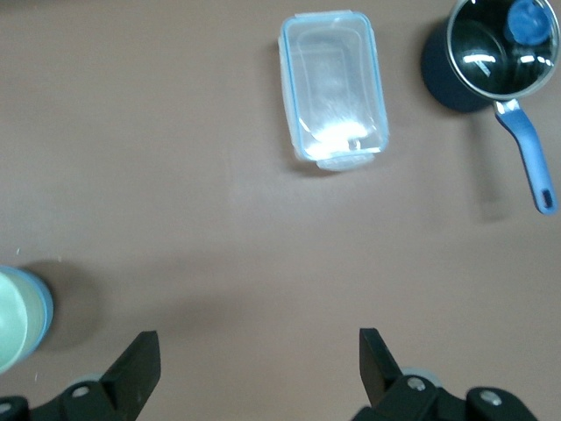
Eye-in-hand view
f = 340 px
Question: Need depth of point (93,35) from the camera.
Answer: 494 mm

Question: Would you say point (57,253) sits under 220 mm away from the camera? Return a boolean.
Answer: false

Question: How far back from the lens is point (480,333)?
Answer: 562 mm

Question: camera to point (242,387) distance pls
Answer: 524 mm

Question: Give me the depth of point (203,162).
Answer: 514 mm

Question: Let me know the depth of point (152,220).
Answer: 509 mm

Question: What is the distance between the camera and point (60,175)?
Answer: 495 mm

